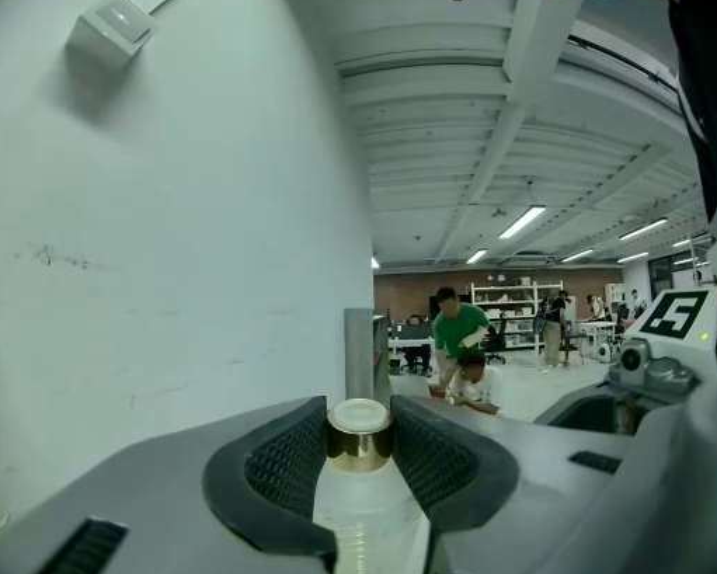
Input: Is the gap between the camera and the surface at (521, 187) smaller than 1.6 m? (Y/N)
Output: N.
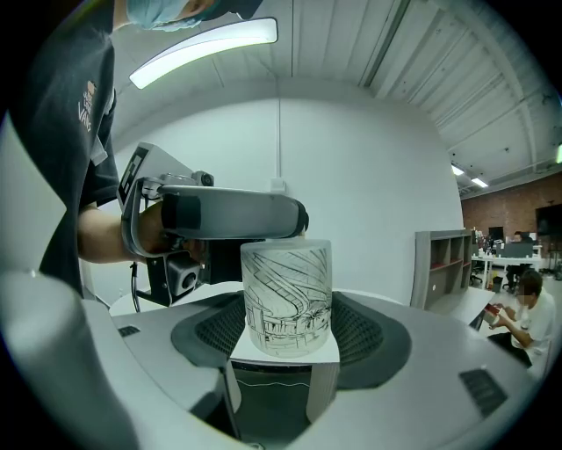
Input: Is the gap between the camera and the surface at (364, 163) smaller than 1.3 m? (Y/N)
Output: Y.
